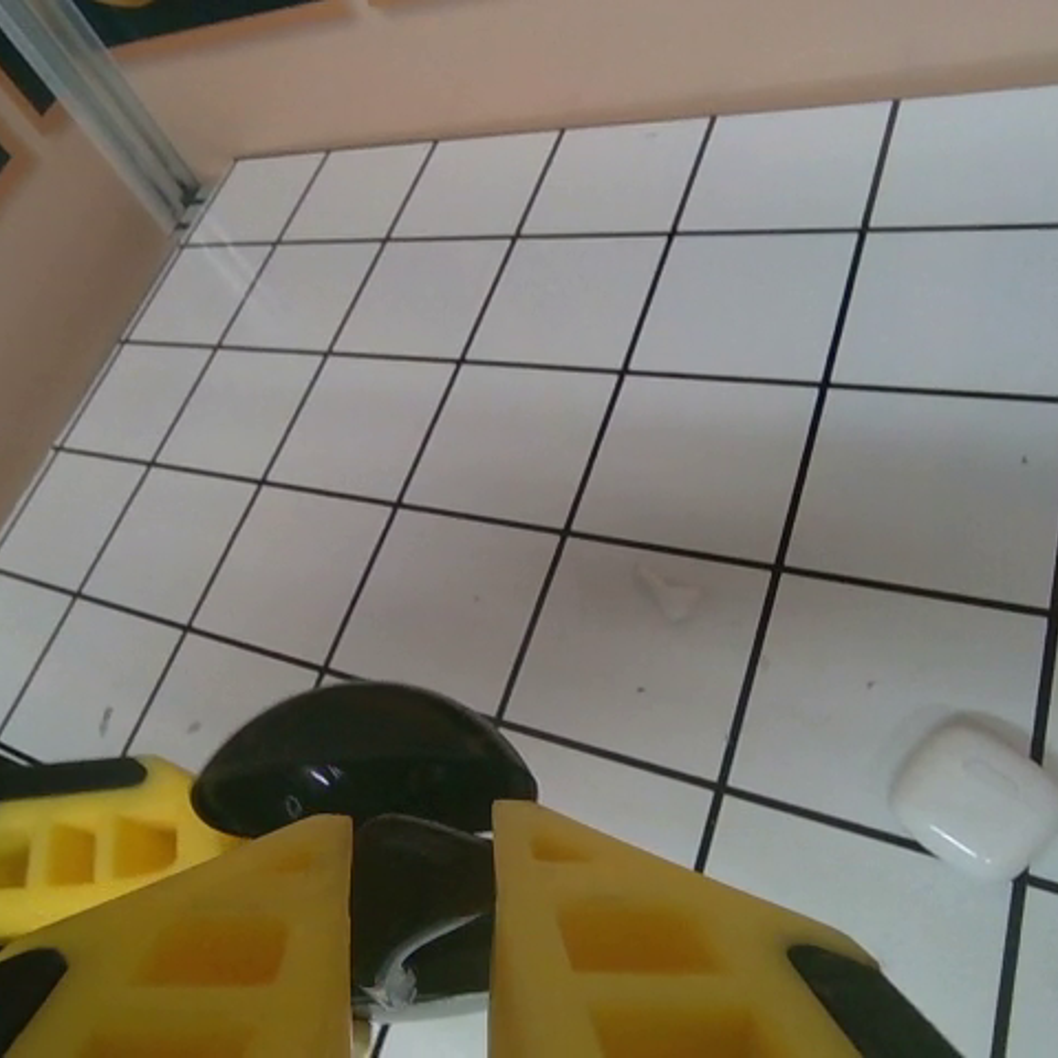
From this photo, how wide is the tile near column 631, row 677?
=> 9.2 centimetres
Report the depth value at the tile near column 631, row 677.
=> 38.2 centimetres
